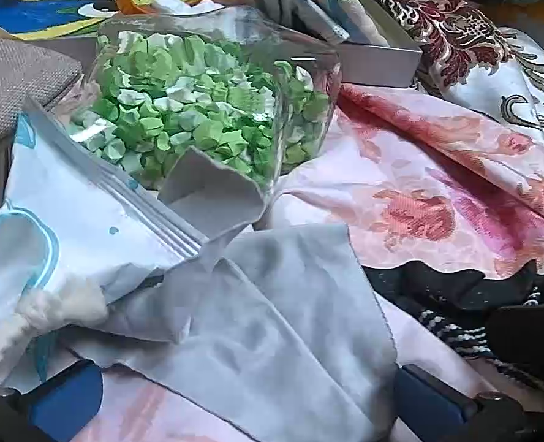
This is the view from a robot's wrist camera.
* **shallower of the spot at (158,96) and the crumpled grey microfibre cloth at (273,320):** the crumpled grey microfibre cloth at (273,320)
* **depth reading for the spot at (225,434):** 13.3 centimeters
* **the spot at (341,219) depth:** 23.4 centimeters
